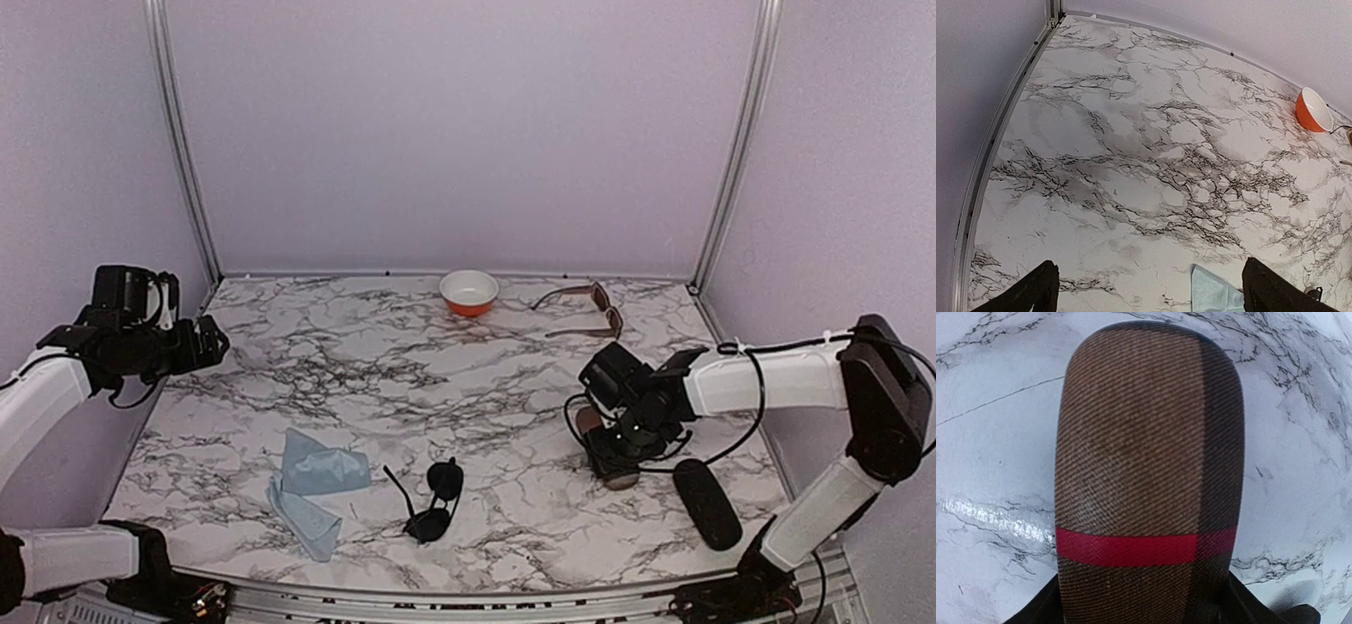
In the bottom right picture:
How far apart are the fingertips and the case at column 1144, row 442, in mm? 67 mm
